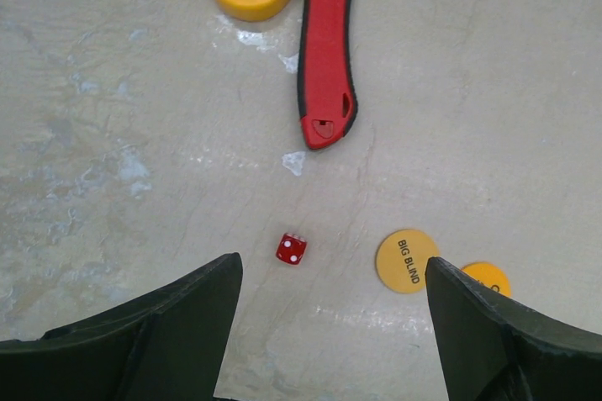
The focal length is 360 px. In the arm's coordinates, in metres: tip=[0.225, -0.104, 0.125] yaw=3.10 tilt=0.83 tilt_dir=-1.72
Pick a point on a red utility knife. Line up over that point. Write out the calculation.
Red utility knife: pixel (324, 86)
Spot straight below the gripper: (321, 234)
Offset right in the picture ≈ 0.001 m
Offset up in the picture ≈ 0.099 m
Picture right, in the arm's axes = (cos(yaw), sin(yaw)) = (cos(3.10), sin(3.10)) = (-0.999, 0.042)
Picture up, in the arm's axes = (-sin(yaw), cos(yaw)) = (-0.042, -0.999)
Move = offset right × picture right + offset up × picture up = 0.001 × (-0.999, 0.042) + 0.099 × (-0.042, -0.999) = (-0.005, -0.099) m
Goal = tip + move = (0.225, -0.104) + (-0.005, -0.099) = (0.220, -0.203) m
Distance to move = √((-0.005)² + (-0.099)²) = 0.099 m
Lined up before moving (within 0.02 m)? 0.099 ≥ 0.02, so no
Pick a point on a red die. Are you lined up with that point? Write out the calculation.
Red die: pixel (293, 244)
Spot straight below the gripper: (321, 234)
Offset right in the picture ≈ -0.020 m
Offset up in the picture ≈ -0.006 m
Picture right, in the arm's axes = (cos(yaw), sin(yaw)) = (cos(3.10), sin(3.10)) = (-0.999, 0.042)
Picture up, in the arm's axes = (-sin(yaw), cos(yaw)) = (-0.042, -0.999)
Move = offset right × picture right + offset up × picture up = -0.020 × (-0.999, 0.042) + (-0.006) × (-0.042, -0.999) = (0.020, 0.005) m
Goal = tip + move = (0.225, -0.104) + (0.020, 0.005) = (0.245, -0.099) m
Distance to move = √(0.020² + 0.005²) = 0.021 m
Lined up (within 0.02 m)? 0.021 ≥ 0.02, so no
